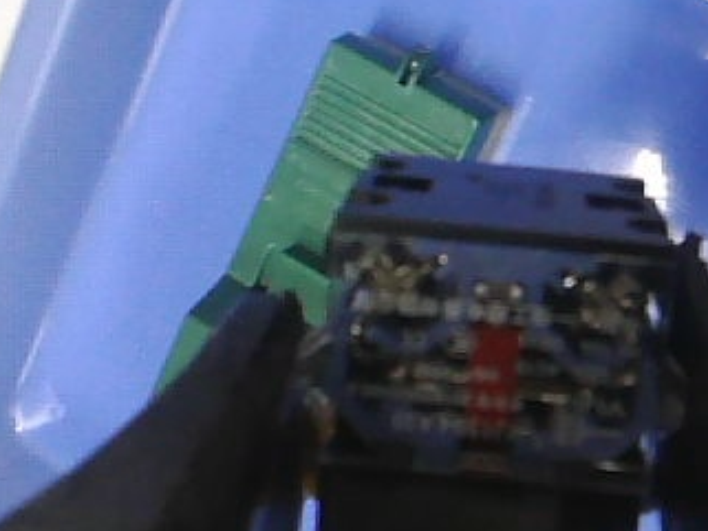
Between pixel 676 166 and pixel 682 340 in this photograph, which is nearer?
pixel 682 340

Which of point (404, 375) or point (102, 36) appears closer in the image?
point (404, 375)

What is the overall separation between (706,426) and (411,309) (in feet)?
0.10

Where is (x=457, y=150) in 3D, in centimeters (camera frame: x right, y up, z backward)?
(2.4, 2.7, -25.5)

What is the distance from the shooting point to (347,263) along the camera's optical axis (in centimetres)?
11.1

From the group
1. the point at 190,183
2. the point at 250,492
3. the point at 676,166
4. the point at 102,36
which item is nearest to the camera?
the point at 250,492

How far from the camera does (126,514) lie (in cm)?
8.1

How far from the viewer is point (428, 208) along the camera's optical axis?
11.4 centimetres

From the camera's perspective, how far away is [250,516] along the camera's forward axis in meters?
0.10

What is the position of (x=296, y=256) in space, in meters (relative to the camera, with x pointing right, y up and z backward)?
(-0.014, 0.002, -0.271)

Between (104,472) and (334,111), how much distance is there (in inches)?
7.24

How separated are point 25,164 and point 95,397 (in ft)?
0.26

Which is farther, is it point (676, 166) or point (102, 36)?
point (102, 36)

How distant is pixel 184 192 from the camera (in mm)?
318

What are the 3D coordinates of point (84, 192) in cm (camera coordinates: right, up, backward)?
(-7.7, 2.2, -32.4)

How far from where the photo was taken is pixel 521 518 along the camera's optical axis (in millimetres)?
110

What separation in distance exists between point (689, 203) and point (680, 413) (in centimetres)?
16.5

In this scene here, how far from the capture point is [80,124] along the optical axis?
0.31 metres

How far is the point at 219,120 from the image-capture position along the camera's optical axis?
309 mm

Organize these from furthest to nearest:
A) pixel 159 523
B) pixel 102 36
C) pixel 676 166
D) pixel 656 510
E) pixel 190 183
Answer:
pixel 190 183 > pixel 102 36 > pixel 676 166 > pixel 656 510 > pixel 159 523

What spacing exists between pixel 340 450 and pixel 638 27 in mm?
178

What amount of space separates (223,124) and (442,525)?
0.21 m

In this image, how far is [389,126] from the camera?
25.9 centimetres
